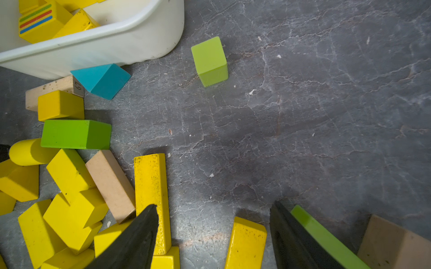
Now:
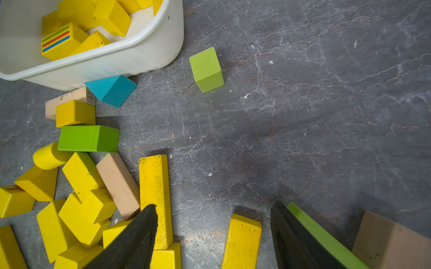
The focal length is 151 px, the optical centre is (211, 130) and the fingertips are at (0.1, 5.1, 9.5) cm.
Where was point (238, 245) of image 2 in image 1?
[242, 251]
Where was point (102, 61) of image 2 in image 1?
[92, 47]
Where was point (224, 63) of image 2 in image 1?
[228, 55]
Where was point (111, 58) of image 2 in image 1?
[101, 44]
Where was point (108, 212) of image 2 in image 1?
[100, 215]
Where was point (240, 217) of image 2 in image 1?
[244, 220]
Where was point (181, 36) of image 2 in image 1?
[181, 22]
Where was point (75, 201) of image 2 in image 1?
[62, 203]
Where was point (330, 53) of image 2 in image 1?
[342, 48]
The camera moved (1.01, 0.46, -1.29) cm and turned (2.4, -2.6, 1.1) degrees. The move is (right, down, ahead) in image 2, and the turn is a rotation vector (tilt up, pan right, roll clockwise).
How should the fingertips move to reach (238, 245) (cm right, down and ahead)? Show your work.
In image 1: (242, 251)
Lens distortion: small
With the camera's turn undone = (242, 251) rotated by (-2.4, 2.6, -1.1) degrees = (253, 262)
Shift in y = 262 - 245 = 17 px
Pixels from centre = 262 - 130 = 132 px
Depth = (focal length * move down - pixels from centre * move ahead) / shift = (151 * 0.46 - 132 * (-1.29)) / 17 = (69.46 - (-170.28)) / 17 = 239.74 / 17 = 14.1 cm
Right of the camera: about 2.5 cm
Down from the camera: about 10.1 cm
From the fingertips = (right, down, depth) - fingertips = (2.5, 10.1, 14.1) - (0.1, 5.1, 9.5) = (2.4, 5.0, 4.6) cm
Between the fingers? no
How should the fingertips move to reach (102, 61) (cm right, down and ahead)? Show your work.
In image 1: (92, 47)
Lens distortion: small
With the camera's turn undone = (92, 47) rotated by (-2.4, 2.6, -1.1) degrees = (104, 60)
Shift in x = 104 - 102 = 2 px, too small to triangulate
Depth: about 16.7 cm
Right of the camera: about -12.1 cm
Down from the camera: about -7.0 cm
From the fingertips = (right, down, depth) - fingertips = (-12.1, -7.0, 16.7) - (0.1, 5.1, 9.5) = (-12.2, -12.1, 7.2) cm
Between the fingers? no
